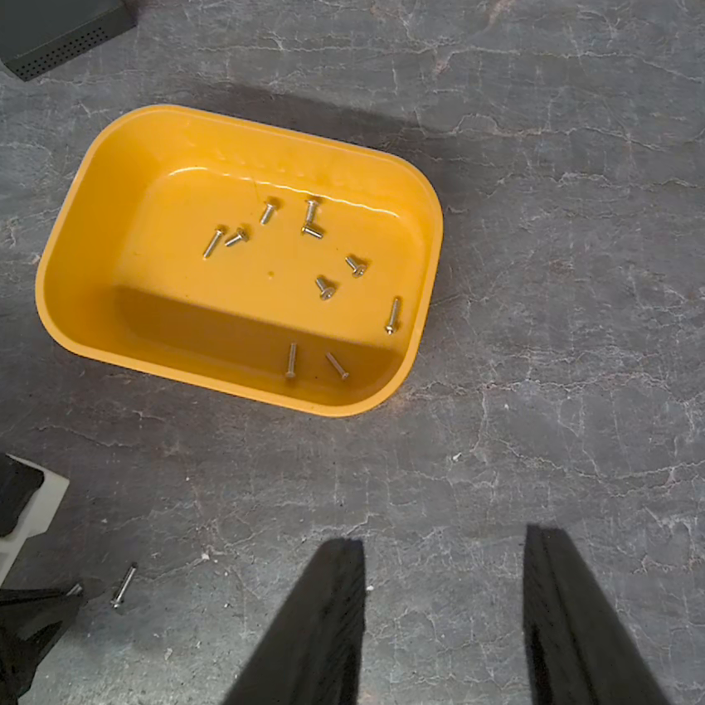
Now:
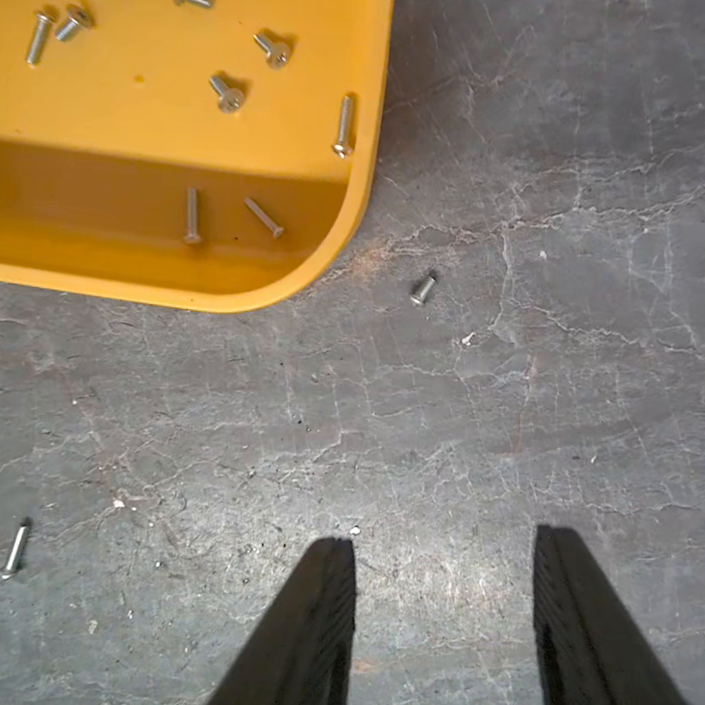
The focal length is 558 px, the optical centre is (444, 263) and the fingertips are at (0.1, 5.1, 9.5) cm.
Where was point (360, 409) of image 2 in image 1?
[382, 499]
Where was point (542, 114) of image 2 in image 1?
[510, 321]
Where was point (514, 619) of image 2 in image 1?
[474, 663]
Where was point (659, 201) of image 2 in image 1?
[576, 380]
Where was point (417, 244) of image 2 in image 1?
[429, 392]
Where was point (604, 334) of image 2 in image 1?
[541, 461]
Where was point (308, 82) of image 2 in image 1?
[373, 287]
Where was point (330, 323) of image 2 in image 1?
[369, 439]
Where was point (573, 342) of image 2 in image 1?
[522, 464]
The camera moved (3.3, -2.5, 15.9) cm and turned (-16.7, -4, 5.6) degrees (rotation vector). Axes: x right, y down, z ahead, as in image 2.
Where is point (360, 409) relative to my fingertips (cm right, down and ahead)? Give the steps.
In image 1: (382, 499)
Lens distortion: small, but non-square pixels can throw off triangulation
Estimated depth: about 25.0 cm
Right of the camera: about -3.8 cm
Down from the camera: about 6.1 cm
Offset = (right, down, depth) - fingertips = (-3.8, 6.1, 25.0) - (0.1, 5.1, 9.5) = (-3.9, 1.0, 15.5) cm
Between the fingers? no
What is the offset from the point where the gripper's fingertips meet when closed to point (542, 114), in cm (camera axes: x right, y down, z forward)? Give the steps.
In image 1: (510, 321)
Lens distortion: small, but non-square pixels can throw off triangulation
Estimated depth: about 24.5 cm
Right of the camera: about 4.3 cm
Down from the camera: about -6.1 cm
Offset = (right, down, depth) - fingertips = (4.3, -6.1, 24.5) - (0.1, 5.1, 9.5) = (4.2, -11.2, 15.0) cm
Between the fingers? no
